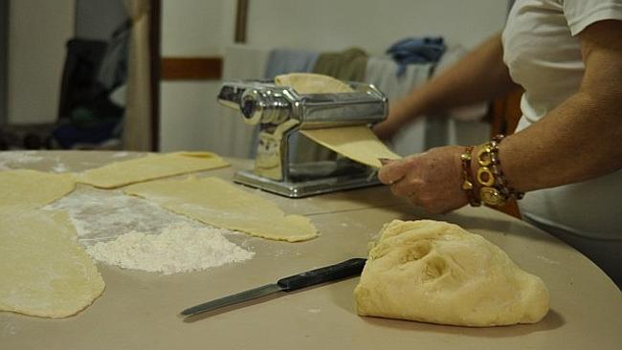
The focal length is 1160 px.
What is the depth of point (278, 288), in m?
1.168
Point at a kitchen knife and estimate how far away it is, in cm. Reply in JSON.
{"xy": [285, 285], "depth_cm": 117.1}
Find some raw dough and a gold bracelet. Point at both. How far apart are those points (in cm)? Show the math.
Raw dough: pixel (446, 279), depth ≈ 113.8 cm
Gold bracelet: pixel (493, 176), depth ≈ 140.6 cm
Difference across the image ≈ 13.5 cm
Depth difference = 140.6 − 113.8 = 26.8 cm
Total distance = √(difference across the image² + depth difference²) = √(13.5² + 26.8²) = 30.0 cm
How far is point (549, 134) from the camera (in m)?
1.350
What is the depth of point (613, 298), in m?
1.208
